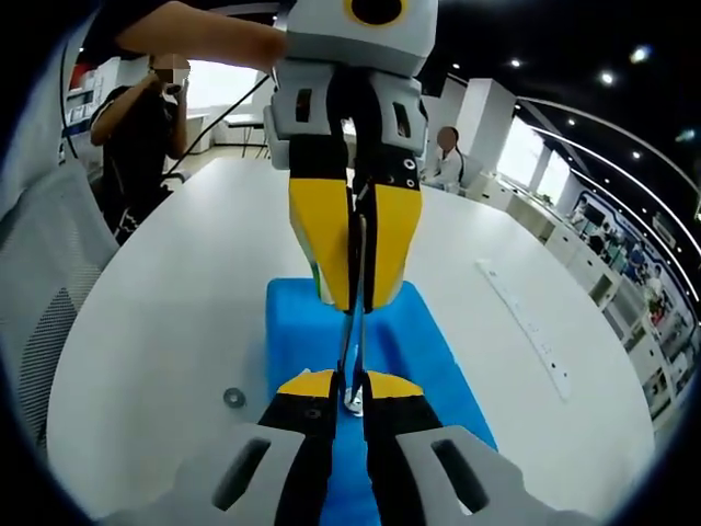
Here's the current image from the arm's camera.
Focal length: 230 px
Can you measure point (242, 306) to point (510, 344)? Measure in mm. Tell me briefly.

Roughly 314 millimeters in a straight line.

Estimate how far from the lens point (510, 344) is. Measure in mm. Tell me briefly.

About 234 millimeters from the camera.

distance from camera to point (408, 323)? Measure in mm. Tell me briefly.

Around 192 millimeters.

